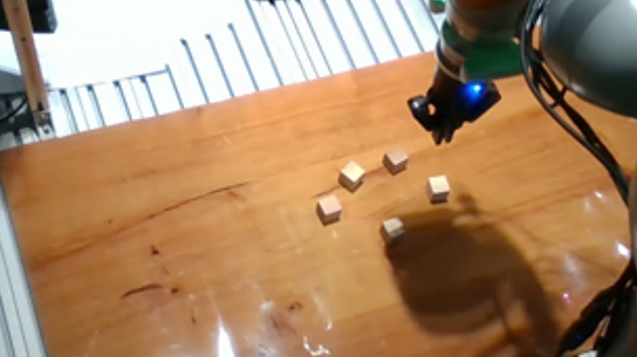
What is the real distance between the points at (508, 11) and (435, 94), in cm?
19.9
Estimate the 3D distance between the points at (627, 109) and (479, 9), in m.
0.259
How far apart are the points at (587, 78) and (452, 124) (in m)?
0.449
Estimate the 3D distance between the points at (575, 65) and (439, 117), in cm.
42.7
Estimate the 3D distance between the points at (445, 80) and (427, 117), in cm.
7.7
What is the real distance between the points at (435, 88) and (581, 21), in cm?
38.4
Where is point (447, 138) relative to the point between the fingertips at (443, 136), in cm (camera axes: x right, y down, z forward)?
0.4, 0.4, -1.2
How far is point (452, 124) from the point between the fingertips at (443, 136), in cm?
3.8
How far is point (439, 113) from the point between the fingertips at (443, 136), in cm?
5.4
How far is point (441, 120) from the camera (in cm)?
129.8
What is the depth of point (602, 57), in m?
0.849
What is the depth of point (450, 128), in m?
1.316
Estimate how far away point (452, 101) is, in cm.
124.8
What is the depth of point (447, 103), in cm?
125.8
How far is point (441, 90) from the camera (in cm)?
123.5
